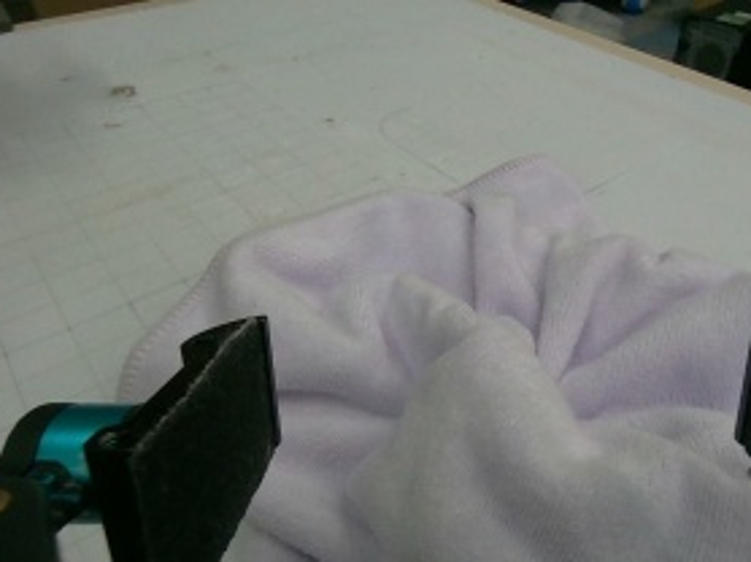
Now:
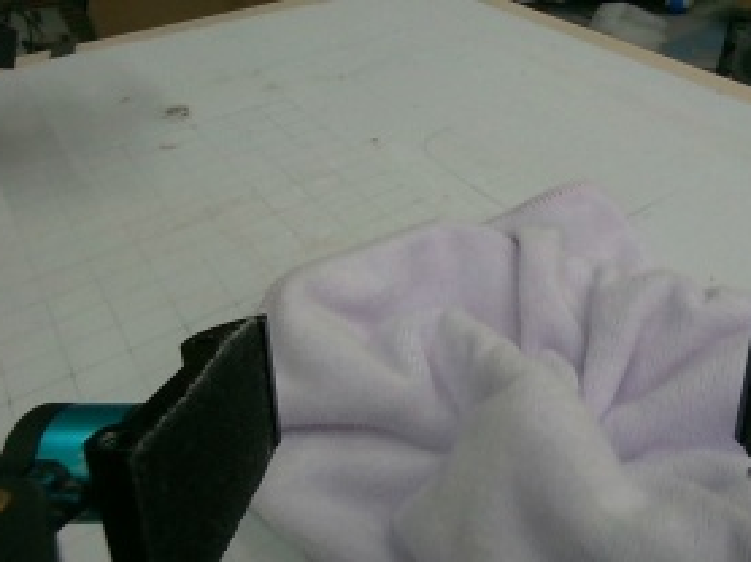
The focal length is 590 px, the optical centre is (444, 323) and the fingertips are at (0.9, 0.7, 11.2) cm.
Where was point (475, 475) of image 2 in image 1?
[427, 430]
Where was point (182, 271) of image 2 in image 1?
[126, 249]
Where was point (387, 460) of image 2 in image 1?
[339, 426]
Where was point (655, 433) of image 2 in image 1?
[610, 393]
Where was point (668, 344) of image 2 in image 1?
[623, 305]
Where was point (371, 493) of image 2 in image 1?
[322, 459]
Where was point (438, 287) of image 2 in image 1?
[392, 255]
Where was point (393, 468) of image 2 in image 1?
[344, 434]
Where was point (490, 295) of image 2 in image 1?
[445, 262]
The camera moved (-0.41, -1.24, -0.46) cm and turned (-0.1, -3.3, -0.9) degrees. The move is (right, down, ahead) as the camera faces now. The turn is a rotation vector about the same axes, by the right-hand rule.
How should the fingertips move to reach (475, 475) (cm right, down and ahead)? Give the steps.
In image 1: (427, 430)
Lens distortion: small
Without the rotation = (427, 430) rotated by (0.1, 3.3, 0.9) degrees = (459, 429)
Parallax in y = 429 - 475 = -46 px
Pixels from centre = 429 - 323 = 106 px
Depth = (focal length * move down - pixels from centre * move ahead) / parallax = (590 * (-1.24) - 106 * (-0.46)) / (-46) = (-731.6 - (-48.76)) / (-46) = -682.84 / (-46) = 14.8 cm
Right of the camera = (x - centre x) * depth / focal length = (475 - 444) * 14.8 / 590 = 0.8 cm
Down from the camera = (y - centre y) * depth / focal length = (475 - 323) * 14.8 / 590 = 3.8 cm
From the fingertips = (right, down, depth) - fingertips = (0.8, 3.8, 14.8) - (0.9, 0.7, 11.2) = (-0.1, 3.1, 3.6) cm
If I closed now, would that point be between the fingertips? no
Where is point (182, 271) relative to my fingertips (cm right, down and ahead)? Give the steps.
In image 1: (126, 249)
Lens distortion: small
Without the rotation = (126, 249) rotated by (0.1, 3.3, 0.9) degrees = (170, 245)
Parallax in y = 245 - 271 = -26 px
Pixels from centre = 245 - 323 = -78 px
Depth = (focal length * move down - pixels from centre * move ahead) / parallax = (590 * (-1.24) - (-78) * (-0.46)) / (-26) = (-731.6 - 35.88) / (-26) = -767.48 / (-26) = 29.5 cm
Right of the camera = (x - centre x) * depth / focal length = (182 - 444) * 29.5 / 590 = -13.1 cm
Down from the camera = (y - centre y) * depth / focal length = (271 - 323) * 29.5 / 590 = -2.6 cm
From the fingertips = (right, down, depth) - fingertips = (-13.1, -2.6, 29.5) - (0.9, 0.7, 11.2) = (-14.0, -3.3, 18.3) cm
If I closed now, would that point be between the fingertips? no
